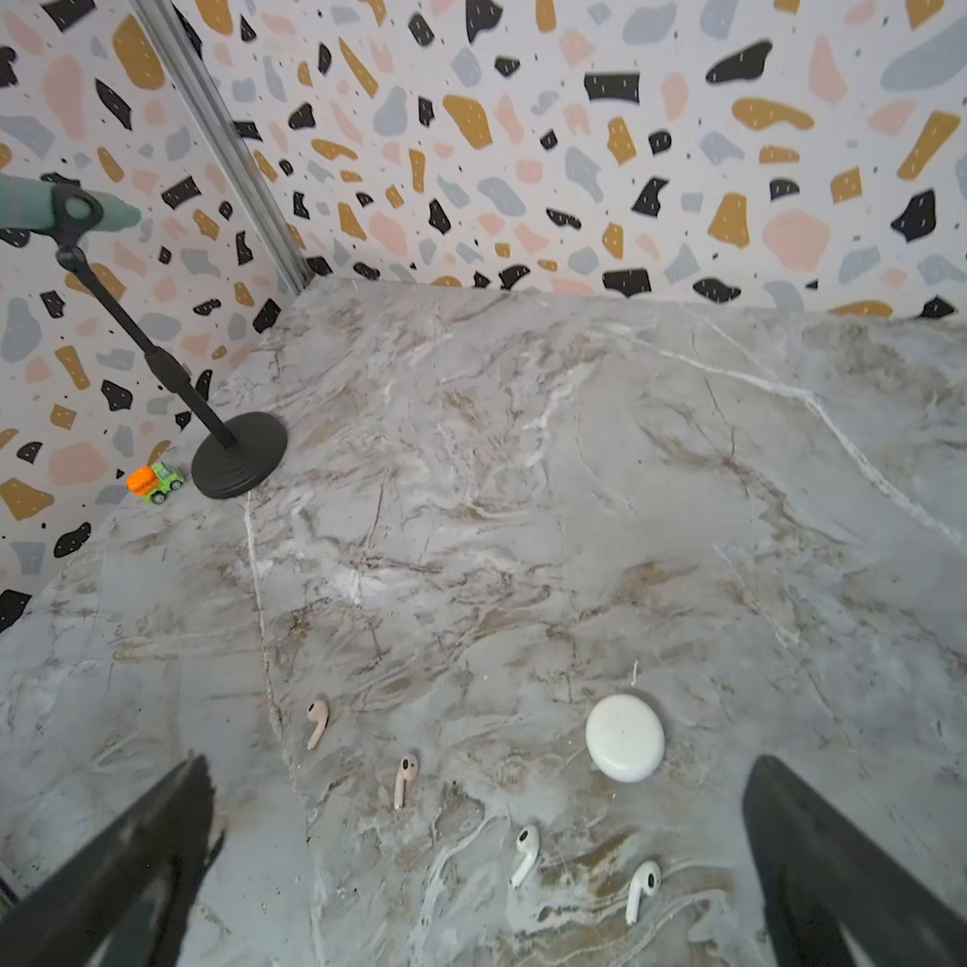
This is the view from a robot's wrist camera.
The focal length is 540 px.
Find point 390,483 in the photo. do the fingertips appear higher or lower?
Lower
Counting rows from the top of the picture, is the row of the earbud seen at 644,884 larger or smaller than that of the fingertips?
Larger
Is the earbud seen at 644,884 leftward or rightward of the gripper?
Right
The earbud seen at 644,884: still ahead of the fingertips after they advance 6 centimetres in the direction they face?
Yep
